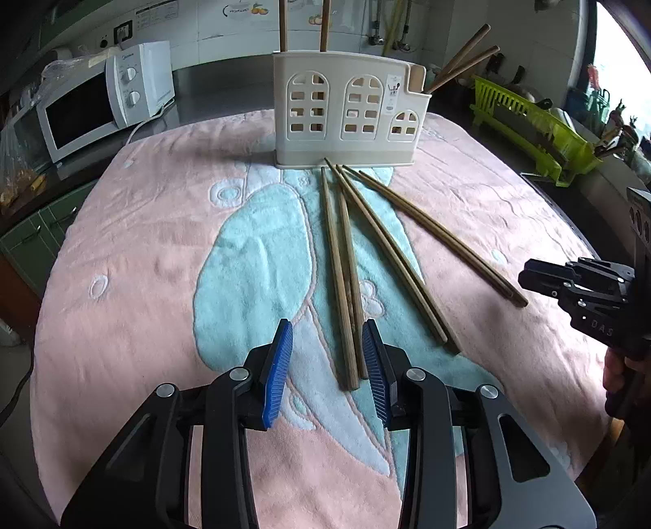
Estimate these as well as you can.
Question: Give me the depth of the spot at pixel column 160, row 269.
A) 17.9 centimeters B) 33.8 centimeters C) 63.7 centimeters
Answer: A

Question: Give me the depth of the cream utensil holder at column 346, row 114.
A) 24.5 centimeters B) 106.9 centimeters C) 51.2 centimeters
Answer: A

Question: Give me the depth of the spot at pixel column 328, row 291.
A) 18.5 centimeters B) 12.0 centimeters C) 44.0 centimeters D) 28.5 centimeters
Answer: A

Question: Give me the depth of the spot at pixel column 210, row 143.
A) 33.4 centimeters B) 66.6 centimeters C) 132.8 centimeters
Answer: A

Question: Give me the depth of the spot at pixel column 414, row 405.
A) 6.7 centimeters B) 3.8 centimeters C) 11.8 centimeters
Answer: A

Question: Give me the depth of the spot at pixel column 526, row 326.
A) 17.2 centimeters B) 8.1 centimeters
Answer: A

